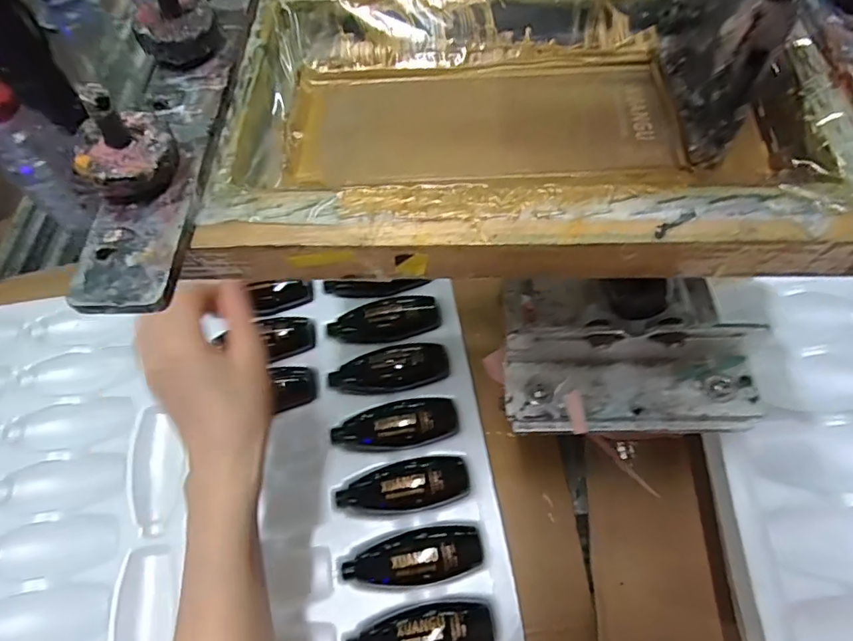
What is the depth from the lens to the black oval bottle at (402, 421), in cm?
43.8
